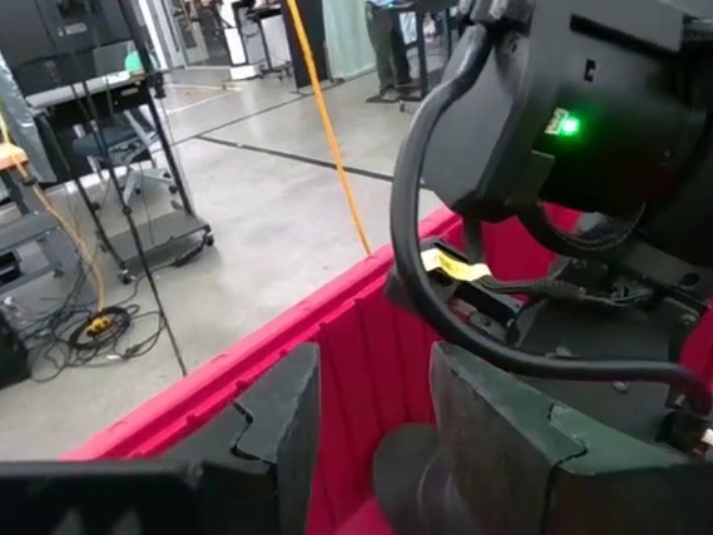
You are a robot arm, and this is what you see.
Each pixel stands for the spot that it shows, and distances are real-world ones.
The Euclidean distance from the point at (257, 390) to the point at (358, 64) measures 5.95 m.
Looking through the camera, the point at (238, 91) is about 5.83 m away.
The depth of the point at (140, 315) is 2.19 m.
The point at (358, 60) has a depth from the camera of 5.52 m.
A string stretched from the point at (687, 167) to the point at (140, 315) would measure 2.33 m.
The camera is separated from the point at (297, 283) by 2.24 m.
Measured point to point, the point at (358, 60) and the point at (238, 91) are 1.52 m apart.
